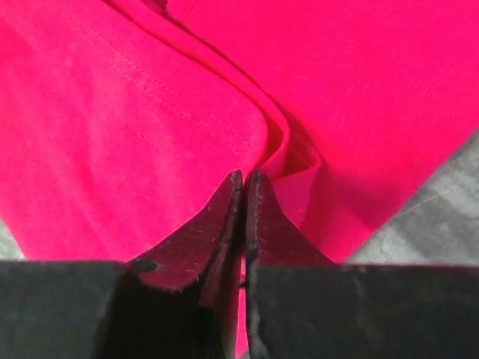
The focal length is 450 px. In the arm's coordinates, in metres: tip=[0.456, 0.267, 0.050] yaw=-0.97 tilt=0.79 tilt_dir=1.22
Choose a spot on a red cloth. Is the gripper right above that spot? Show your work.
Red cloth: pixel (180, 22)
Spot straight below the gripper: (268, 171)
Offset right in the picture: about -0.041 m
Offset up in the picture: about 0.051 m
Picture right, in the arm's axes = (cos(yaw), sin(yaw)) = (cos(-0.97), sin(-0.97)) = (0.565, -0.825)
Picture up, in the arm's axes = (-sin(yaw), cos(yaw)) = (0.825, 0.565)
Move = offset right * picture right + offset up * picture up = -0.041 * (0.565, -0.825) + 0.051 * (0.825, 0.565) = (0.019, 0.063) m
Goal = tip + move = (0.456, 0.267) + (0.019, 0.063) = (0.475, 0.330) m
Distance to move = sqrt(0.019^2 + 0.063^2) = 0.066 m
Lined up (within 0.02 m)? 0.066 >= 0.02, so no
